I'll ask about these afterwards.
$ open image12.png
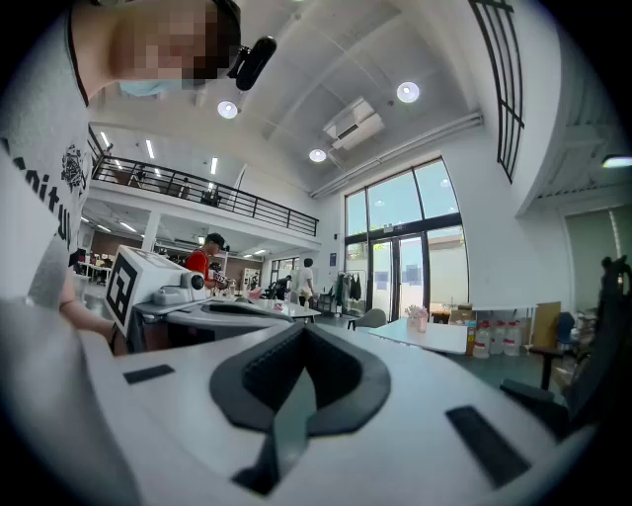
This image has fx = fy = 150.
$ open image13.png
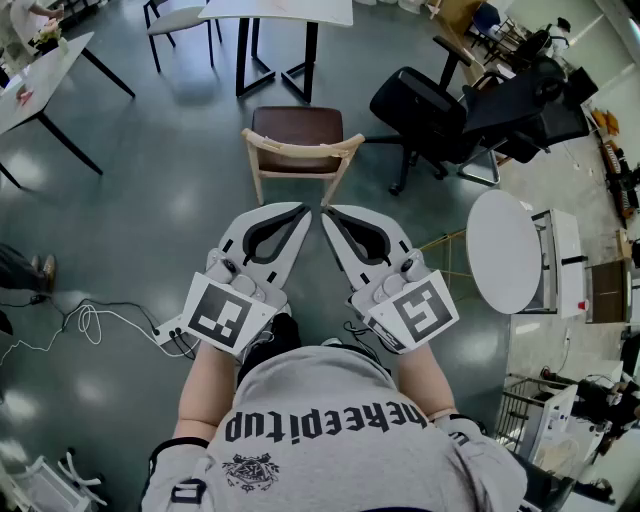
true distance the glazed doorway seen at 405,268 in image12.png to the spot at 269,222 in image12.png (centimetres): 422
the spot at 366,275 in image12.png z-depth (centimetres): 433
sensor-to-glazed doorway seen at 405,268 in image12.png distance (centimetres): 354
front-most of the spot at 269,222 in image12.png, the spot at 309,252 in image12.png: spot at 269,222 in image12.png
